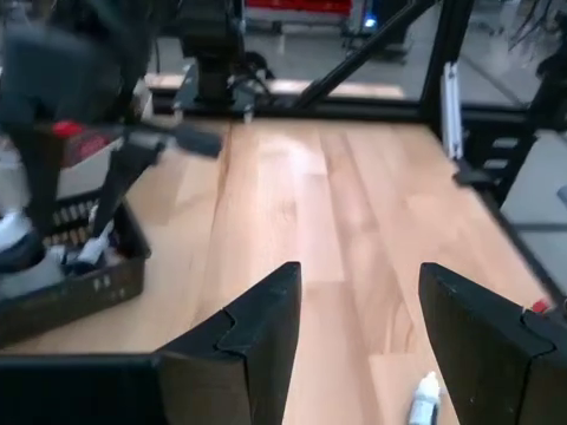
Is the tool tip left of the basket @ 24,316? No
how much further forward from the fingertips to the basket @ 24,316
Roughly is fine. About 13 cm
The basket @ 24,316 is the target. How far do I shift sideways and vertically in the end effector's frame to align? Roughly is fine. 23 cm to the left; 10 cm down
